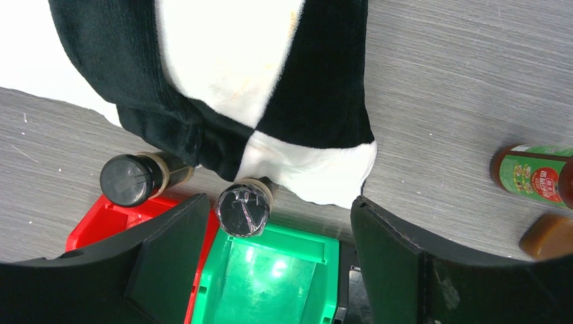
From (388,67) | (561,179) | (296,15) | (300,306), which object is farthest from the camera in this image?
(300,306)

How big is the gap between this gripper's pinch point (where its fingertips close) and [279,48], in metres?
0.085

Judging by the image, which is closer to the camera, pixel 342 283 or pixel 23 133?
pixel 342 283

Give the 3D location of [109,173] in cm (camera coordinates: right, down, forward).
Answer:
(-12.9, 0.6, 21.7)

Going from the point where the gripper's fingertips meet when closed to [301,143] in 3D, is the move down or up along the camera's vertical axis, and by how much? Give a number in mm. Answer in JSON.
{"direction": "up", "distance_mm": 34}

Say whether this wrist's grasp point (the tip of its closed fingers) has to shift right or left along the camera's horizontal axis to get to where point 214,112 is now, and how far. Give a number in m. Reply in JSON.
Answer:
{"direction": "left", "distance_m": 0.045}

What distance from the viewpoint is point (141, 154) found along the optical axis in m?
0.238

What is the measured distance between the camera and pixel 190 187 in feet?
1.059

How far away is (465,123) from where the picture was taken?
30.8cm

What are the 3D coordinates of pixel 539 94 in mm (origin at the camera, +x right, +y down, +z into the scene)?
(268, -74, 302)

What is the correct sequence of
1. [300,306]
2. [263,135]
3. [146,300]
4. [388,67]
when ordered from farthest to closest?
[300,306]
[388,67]
[263,135]
[146,300]

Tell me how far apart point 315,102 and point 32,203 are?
35.0 centimetres

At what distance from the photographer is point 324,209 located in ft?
1.061

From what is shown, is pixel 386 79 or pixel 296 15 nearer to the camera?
pixel 296 15

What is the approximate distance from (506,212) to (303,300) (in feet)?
0.804

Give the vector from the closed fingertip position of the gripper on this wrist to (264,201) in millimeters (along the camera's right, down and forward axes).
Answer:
(-11, 8, 67)

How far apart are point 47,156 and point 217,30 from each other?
0.956 ft

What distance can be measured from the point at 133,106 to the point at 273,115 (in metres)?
0.102

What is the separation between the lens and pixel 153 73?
16.6 cm

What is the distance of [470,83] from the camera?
30.3 cm

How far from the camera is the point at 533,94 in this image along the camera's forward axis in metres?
0.302

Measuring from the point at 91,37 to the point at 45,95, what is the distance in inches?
5.64

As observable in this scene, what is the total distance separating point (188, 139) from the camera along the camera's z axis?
0.227m

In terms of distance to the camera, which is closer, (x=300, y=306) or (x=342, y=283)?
(x=342, y=283)

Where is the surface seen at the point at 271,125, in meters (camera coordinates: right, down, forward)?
(-0.008, -0.027, 0.198)

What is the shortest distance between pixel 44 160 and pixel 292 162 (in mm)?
290

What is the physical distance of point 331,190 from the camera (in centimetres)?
28.2
